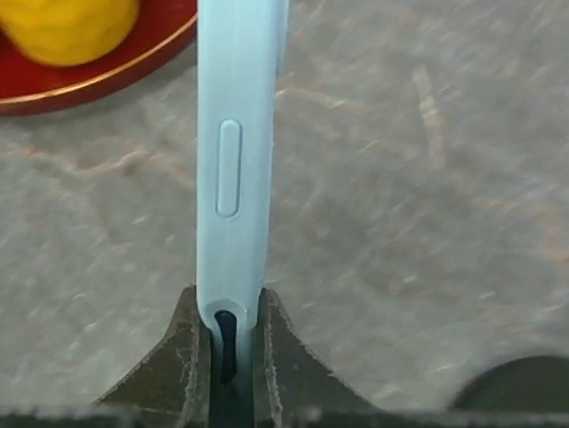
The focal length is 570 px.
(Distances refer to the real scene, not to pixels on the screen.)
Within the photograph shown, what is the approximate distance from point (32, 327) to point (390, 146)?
21.9cm

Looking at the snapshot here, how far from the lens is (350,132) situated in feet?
1.091

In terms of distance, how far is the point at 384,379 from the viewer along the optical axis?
0.910 ft

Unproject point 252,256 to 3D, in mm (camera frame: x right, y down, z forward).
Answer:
(-6, 8, 106)

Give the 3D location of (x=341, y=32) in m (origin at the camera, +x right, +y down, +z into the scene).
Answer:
(0.036, -0.114, 0.362)

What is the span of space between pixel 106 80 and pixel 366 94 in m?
0.152

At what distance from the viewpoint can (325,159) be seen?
0.325 meters

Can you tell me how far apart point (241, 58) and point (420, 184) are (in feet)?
0.801

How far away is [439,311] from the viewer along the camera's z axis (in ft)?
0.957

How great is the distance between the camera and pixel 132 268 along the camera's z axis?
29.6 cm

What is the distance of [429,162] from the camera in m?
0.326

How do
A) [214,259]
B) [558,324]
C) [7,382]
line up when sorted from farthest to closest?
[558,324] → [7,382] → [214,259]

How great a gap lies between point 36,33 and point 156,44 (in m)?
0.072

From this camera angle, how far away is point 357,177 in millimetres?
321

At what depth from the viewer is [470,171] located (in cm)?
32.4

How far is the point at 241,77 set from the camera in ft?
0.301

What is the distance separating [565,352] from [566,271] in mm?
43

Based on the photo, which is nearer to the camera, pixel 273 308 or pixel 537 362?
pixel 273 308

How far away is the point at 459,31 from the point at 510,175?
0.338 feet

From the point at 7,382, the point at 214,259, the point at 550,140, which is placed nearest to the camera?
the point at 214,259

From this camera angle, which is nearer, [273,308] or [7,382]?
[273,308]

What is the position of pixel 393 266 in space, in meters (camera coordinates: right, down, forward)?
(0.057, 0.028, 0.301)

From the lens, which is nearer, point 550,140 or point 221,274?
point 221,274
